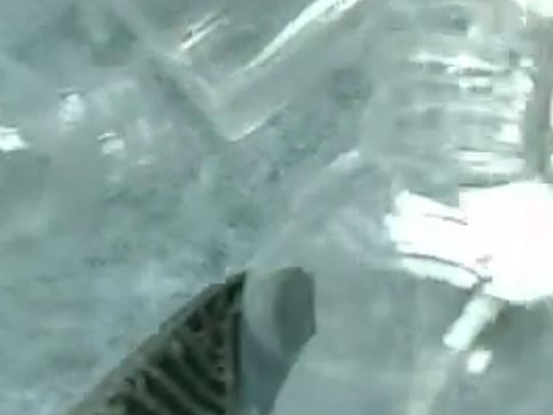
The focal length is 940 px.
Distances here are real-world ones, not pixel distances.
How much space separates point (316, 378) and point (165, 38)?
4.40 inches

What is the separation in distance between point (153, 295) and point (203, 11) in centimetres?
6.1

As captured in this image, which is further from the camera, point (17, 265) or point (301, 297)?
point (17, 265)

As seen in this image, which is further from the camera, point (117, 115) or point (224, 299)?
point (117, 115)

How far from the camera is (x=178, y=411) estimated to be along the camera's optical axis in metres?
0.098

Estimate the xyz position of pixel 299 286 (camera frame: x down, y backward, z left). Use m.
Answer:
(0.009, -0.110, -0.003)

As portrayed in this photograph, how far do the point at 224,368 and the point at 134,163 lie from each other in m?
0.097

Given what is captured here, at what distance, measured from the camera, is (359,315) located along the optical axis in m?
0.110

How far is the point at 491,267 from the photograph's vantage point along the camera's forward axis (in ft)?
0.358

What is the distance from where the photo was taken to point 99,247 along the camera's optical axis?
191mm

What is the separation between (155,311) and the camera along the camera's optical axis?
184 millimetres

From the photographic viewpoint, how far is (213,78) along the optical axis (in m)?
0.198

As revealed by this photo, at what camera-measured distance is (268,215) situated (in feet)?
0.609

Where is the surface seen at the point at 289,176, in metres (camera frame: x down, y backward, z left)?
(-0.006, -0.187, -0.002)

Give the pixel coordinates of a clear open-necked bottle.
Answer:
(437, 226)

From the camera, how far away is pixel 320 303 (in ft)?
0.360

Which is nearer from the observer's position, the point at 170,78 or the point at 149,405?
the point at 149,405
